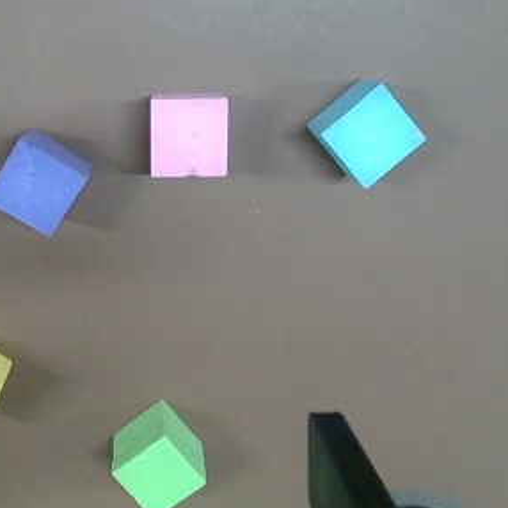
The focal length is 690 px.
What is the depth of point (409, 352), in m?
0.628
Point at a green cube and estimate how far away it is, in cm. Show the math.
Pixel: (158, 455)
Opposite edges: (130, 423), (185, 496)
Size in pixels = sqrt((185 - 130)^2 + (496 - 423)^2) = 91 px
Real size: about 8.0 cm
Distance = focal length * real size / size in pixels = 690 * 8.0 / 91 = 60.7 cm
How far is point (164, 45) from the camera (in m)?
0.577
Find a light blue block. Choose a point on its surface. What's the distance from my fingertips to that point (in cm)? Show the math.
Where the fingertips would meet: at (107, 423), depth: about 16.4 cm
Light blue block: at (368, 134), depth: about 52.9 cm
Ahead = object depth - fingertip depth = 52.9 - 16.4 = 36.5 cm
Right of the fingertips: about 17.7 cm
Down from the fingertips: about -9.0 cm
Distance = sqrt(ahead^2 + right^2 + down^2) = sqrt(36.5^2 + 17.7^2 + (-9.0)^2) = 41.6 cm
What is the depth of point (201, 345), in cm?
63.0
